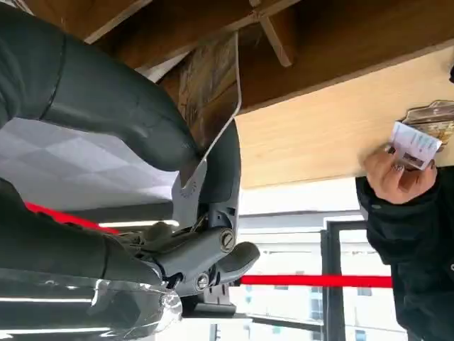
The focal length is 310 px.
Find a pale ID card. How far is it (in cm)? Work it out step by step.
Pixel: (415, 145)
Endpoints: (391, 137), (433, 156)
Apparent size = sqrt((433 - 391)**2 + (156 - 137)**2) = 46 px
Actual size ~ 5.9 cm
Depth = focal length * actual size / apparent size = 310 * 5.9 / 46 = 39.8 cm
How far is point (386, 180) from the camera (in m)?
0.45
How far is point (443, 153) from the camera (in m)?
0.45
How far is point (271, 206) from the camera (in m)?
3.40
